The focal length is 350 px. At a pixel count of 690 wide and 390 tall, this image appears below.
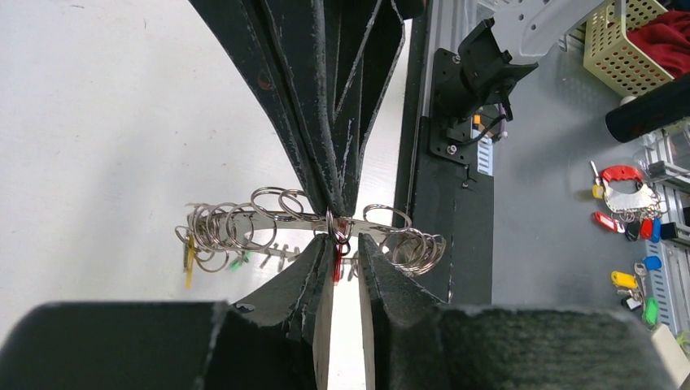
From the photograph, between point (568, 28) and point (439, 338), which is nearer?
point (439, 338)

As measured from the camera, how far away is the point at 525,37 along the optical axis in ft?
1.241

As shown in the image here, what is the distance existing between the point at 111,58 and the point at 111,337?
18.61 inches

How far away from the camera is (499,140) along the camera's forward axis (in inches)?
22.27

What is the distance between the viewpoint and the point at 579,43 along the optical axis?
0.731m

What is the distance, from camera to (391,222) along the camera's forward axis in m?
0.456

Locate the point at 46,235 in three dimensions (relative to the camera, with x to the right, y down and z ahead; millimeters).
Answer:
(-284, 35, 327)

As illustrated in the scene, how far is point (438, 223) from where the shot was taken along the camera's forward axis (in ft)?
1.564

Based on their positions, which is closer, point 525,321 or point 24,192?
point 525,321

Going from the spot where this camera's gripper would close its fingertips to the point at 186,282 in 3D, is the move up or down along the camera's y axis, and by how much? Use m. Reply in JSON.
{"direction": "down", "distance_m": 0.067}

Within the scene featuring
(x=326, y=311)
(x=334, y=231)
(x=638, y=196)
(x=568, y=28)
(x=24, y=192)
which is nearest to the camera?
(x=326, y=311)

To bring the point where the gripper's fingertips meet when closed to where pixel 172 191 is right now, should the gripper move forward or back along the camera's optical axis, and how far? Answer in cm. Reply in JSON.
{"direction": "forward", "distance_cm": 22.7}

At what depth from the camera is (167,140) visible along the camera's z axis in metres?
0.390

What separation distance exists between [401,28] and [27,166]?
38.8 centimetres

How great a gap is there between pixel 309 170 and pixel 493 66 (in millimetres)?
372

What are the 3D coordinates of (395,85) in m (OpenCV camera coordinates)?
(0.068, -0.166, 0.524)

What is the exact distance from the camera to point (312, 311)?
75 mm

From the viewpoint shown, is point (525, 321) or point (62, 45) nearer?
point (525, 321)

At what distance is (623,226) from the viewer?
605 mm

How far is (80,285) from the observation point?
32.5cm

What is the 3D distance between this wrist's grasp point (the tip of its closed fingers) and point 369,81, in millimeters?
67

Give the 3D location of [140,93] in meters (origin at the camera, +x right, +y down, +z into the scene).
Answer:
(-0.236, -0.118, 0.396)

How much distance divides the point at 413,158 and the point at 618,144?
1.520 feet

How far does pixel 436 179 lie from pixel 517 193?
0.147 m

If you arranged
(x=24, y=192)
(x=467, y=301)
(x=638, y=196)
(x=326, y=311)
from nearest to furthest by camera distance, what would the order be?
(x=326, y=311) → (x=24, y=192) → (x=467, y=301) → (x=638, y=196)

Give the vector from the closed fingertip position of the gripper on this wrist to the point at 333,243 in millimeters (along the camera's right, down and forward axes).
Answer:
(-5, 0, -8)

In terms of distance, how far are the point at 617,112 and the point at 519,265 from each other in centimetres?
40.7
